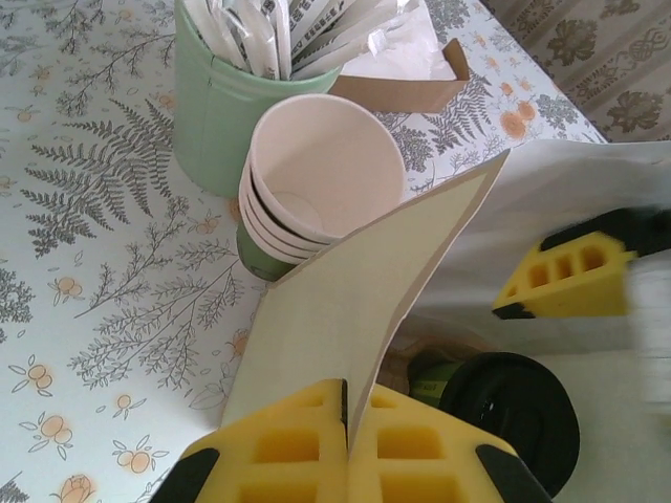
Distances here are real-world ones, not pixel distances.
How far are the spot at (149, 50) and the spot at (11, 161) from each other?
About 15.5cm apart.

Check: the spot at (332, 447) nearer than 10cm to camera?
Yes.

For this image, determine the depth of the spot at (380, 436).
7.0cm from the camera.

